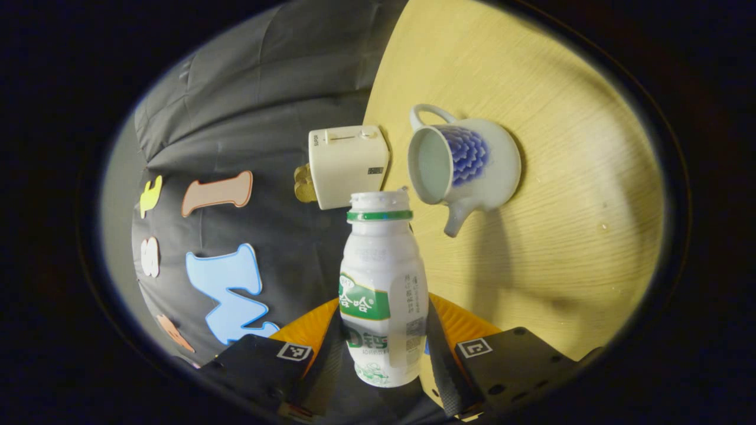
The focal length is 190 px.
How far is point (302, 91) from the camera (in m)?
0.49
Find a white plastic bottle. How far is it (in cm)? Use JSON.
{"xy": [381, 279], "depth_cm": 9.1}
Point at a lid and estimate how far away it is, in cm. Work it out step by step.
Pixel: (376, 205)
Opposite edges: (352, 205), (408, 203)
Size in pixels = √((408 − 352)² + (205 − 203)²) = 56 px
Actual size ≈ 3.0 cm
Depth = focal length × actual size ÷ size in pixels = 190 × 3.0 ÷ 56 = 10.2 cm
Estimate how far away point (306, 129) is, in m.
0.61
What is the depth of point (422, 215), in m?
0.33
